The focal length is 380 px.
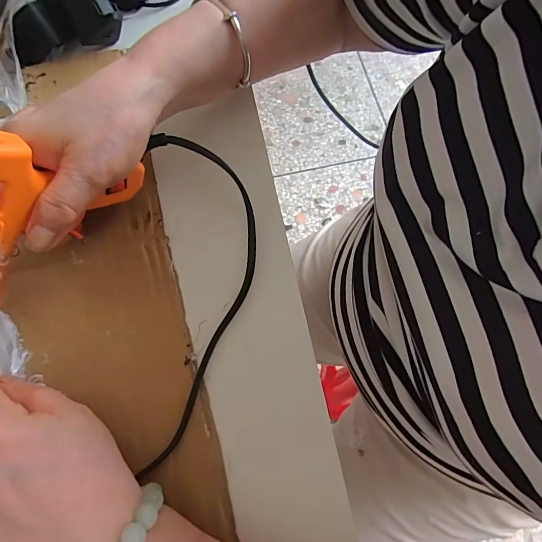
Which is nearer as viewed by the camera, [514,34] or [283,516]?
[514,34]

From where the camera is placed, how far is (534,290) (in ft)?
0.59

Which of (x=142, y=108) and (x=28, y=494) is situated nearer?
(x=28, y=494)

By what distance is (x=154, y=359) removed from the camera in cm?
23.1

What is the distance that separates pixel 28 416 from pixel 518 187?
25.4 centimetres

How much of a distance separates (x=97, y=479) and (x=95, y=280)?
0.13 m

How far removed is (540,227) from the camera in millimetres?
186

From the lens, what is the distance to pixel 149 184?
0.28 m

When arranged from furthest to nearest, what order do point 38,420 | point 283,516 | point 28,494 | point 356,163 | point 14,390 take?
point 356,163, point 283,516, point 14,390, point 38,420, point 28,494

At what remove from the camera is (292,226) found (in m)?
1.14

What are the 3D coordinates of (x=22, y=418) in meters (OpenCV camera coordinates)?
(-0.112, 0.067, 0.168)

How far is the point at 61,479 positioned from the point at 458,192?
0.765 feet

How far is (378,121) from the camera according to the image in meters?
1.28

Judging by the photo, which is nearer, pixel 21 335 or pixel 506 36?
pixel 506 36

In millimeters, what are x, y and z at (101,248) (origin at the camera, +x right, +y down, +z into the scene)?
(-118, -16, 258)

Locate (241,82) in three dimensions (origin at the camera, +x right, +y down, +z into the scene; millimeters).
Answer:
(-22, -135, 272)

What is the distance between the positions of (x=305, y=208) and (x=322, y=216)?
0.189 feet

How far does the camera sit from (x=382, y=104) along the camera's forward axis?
52.15 inches

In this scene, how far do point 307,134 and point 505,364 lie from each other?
1.19 meters

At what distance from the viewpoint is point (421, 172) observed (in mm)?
227

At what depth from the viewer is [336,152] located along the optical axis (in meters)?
1.24

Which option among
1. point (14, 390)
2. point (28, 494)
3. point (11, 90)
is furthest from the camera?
point (11, 90)

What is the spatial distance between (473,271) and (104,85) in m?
0.22
